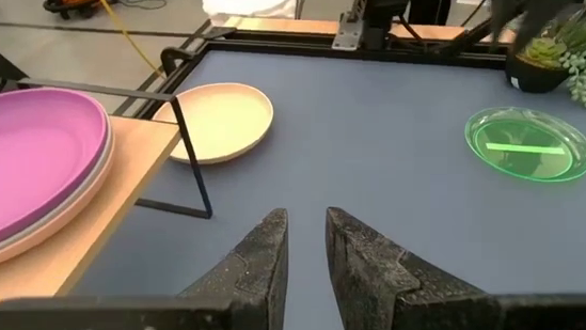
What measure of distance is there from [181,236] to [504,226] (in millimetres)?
392

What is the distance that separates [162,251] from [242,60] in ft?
1.545

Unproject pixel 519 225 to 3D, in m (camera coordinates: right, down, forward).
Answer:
(0.268, 0.072, 0.417)

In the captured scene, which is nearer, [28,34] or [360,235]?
[360,235]

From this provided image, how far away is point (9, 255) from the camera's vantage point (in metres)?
0.229

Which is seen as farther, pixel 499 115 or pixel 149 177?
pixel 499 115

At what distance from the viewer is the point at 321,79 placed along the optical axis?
0.671m

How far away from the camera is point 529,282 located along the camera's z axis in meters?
0.368

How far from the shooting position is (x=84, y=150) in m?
0.294

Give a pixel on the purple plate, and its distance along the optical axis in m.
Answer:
(9, 161), 0.290 m

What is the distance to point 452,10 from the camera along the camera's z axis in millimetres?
939

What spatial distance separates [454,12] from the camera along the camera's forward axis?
0.936 metres

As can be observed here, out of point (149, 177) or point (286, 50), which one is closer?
point (149, 177)

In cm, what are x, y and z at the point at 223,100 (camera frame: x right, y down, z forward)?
(-12.5, -11.4, 61.3)

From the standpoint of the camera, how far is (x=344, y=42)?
0.736 m

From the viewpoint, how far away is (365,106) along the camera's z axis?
0.603 m

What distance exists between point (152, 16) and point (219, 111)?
3400 mm

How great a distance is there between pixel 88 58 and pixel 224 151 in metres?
2.903
